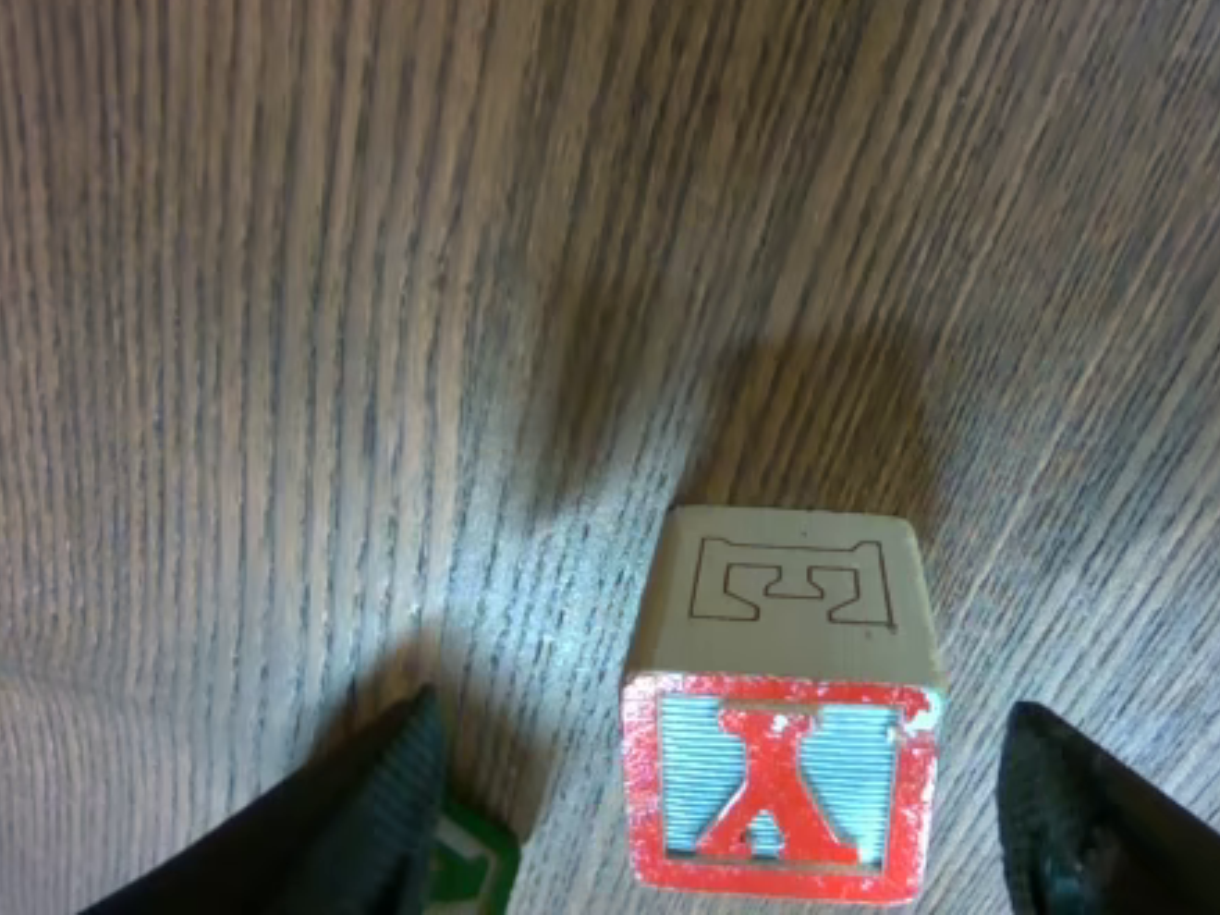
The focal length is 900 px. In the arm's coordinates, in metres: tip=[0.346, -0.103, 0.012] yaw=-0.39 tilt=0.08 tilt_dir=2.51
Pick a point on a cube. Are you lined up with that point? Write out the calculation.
Cube: at (780, 705)
Where the gripper would land: (718, 743)
Error right in the image ≈ 0.007 m
Error up in the image ≈ 0.013 m
Image right, in the arm's axes = (cos(yaw), sin(yaw)) = (cos(-0.39), sin(-0.39)) = (0.925, -0.380)
Image up, in the arm's axes = (-sin(yaw), cos(yaw)) = (0.380, 0.925)
Move = error right * image right + error up * image up = 0.007 * (0.925, -0.380) + 0.013 * (0.380, 0.925) = (0.011, 0.009) m
Target = tip + move = (0.346, -0.103) + (0.011, 0.009) = (0.357, -0.094) m
Length of the move = sqrt(0.011^2 + 0.009^2) = 0.014 m
Lined up (within 0.02 m)? 0.014 < 0.02, so yes
